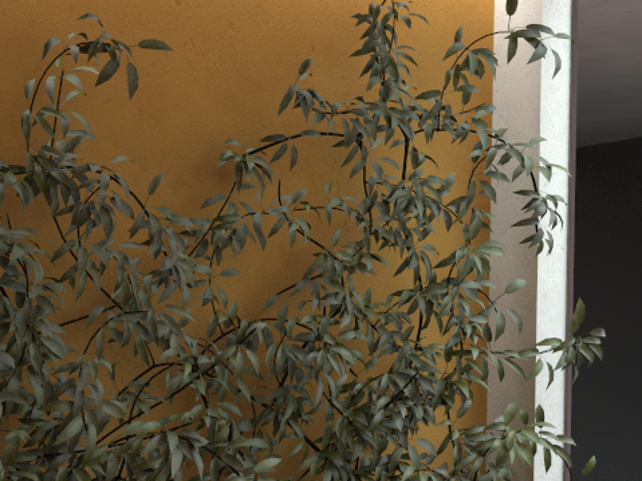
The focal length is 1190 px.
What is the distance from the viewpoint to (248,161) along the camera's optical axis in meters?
3.27

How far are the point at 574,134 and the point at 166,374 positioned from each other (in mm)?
1481

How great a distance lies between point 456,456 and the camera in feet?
11.1

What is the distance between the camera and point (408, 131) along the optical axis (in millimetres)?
3265

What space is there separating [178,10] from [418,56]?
0.78m

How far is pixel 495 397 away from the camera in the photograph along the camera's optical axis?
3750 mm

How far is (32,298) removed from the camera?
9.68ft

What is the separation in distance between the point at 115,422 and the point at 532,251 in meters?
1.34

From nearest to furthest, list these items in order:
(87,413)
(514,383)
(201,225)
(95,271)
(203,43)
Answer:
(87,413)
(95,271)
(201,225)
(203,43)
(514,383)

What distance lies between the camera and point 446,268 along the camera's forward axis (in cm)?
374

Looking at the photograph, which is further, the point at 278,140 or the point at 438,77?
the point at 438,77

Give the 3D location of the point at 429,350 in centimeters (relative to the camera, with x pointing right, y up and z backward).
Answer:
(31, -32, -339)

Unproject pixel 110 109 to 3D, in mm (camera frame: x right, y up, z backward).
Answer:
(-551, 345, -3256)

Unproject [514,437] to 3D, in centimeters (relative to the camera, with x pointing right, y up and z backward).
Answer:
(54, -55, -329)

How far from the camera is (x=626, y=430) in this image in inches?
303

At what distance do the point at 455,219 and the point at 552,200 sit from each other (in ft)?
1.32

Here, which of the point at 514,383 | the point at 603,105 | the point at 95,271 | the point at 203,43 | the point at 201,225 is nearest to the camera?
the point at 95,271

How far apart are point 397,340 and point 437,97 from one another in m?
0.78

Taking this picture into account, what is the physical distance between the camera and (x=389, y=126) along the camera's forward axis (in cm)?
325

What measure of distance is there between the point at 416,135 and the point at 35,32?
117cm

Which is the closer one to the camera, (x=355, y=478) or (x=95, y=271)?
(x=95, y=271)

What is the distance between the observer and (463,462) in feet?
11.0

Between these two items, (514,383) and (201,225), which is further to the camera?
(514,383)
